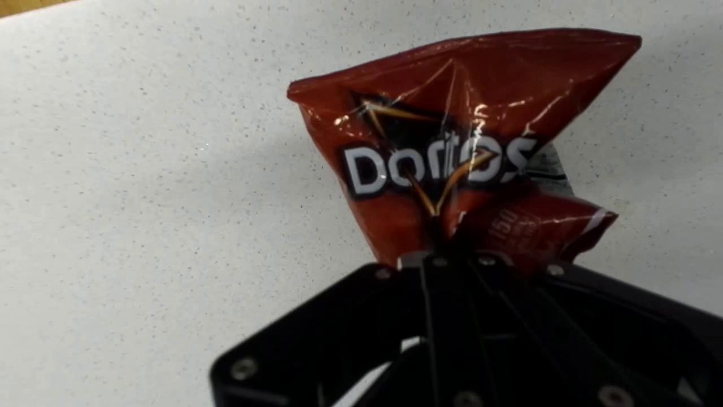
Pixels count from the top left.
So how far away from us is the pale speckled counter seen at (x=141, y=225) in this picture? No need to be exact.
16 inches
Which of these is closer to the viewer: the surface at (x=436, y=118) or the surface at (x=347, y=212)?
the surface at (x=436, y=118)
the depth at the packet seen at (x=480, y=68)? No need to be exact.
5 inches
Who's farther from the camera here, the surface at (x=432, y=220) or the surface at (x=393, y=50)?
the surface at (x=393, y=50)
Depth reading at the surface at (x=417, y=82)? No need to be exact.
5 inches
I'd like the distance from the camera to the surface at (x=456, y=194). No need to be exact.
6 inches
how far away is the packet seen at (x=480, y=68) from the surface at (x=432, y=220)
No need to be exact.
2 inches
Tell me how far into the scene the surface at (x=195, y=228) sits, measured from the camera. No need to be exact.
16 inches
